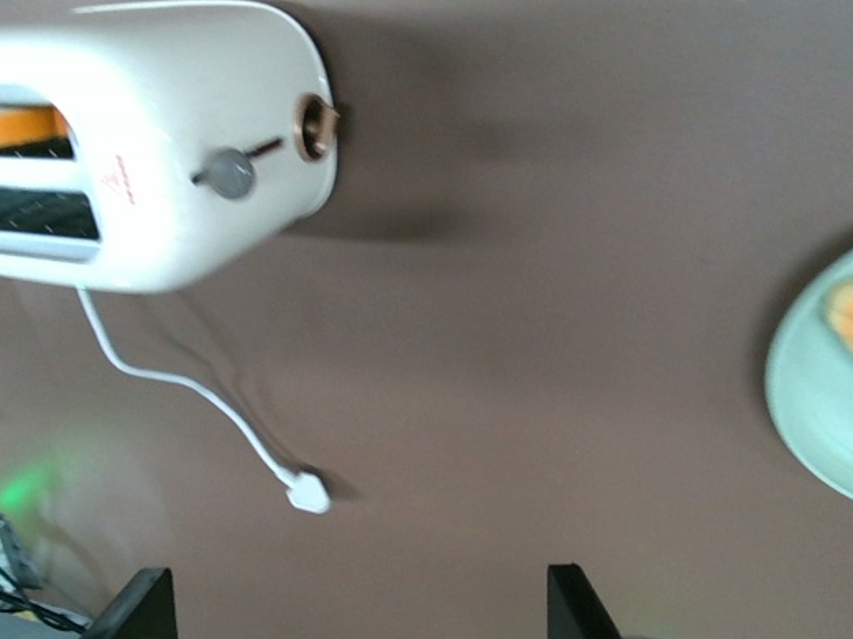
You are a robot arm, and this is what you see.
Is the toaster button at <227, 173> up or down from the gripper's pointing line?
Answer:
Up.
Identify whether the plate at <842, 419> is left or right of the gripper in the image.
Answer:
Right.
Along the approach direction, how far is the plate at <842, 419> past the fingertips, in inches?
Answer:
8.6 in.
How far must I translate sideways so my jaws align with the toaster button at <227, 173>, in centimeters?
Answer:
Left 7.2 cm.
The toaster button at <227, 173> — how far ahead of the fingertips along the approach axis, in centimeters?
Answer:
14.7 cm.
